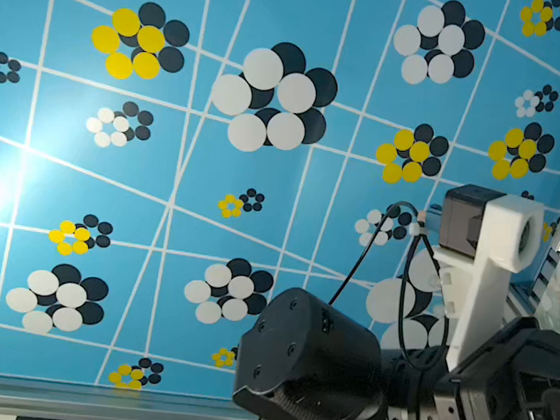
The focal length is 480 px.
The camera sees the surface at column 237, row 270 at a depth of 71.8cm.
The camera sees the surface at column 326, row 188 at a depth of 66.4cm.
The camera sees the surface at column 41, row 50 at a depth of 59.8cm.
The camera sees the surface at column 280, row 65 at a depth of 59.6cm.
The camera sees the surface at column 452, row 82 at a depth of 60.0cm.
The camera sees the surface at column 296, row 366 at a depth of 24.7cm.
